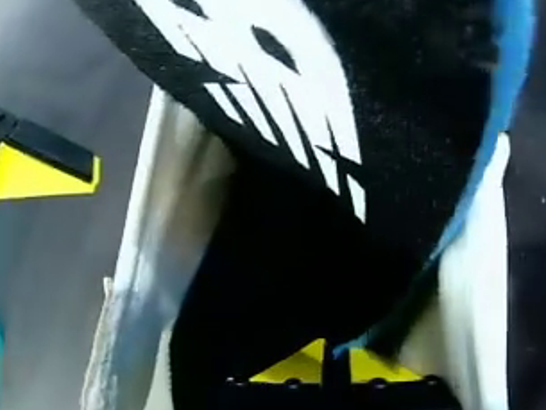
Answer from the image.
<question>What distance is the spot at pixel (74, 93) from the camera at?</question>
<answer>approx. 0.258 metres</answer>
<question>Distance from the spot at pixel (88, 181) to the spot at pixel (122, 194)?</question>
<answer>approx. 0.112 metres</answer>
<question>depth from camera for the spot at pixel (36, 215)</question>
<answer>approx. 0.266 metres</answer>
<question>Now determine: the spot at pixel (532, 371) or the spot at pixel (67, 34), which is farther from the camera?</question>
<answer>the spot at pixel (67, 34)</answer>
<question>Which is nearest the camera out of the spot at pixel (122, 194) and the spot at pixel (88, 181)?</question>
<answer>the spot at pixel (88, 181)</answer>
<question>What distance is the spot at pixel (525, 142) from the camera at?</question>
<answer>approx. 0.121 metres</answer>
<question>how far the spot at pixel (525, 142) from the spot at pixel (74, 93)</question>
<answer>approx. 0.295 metres</answer>
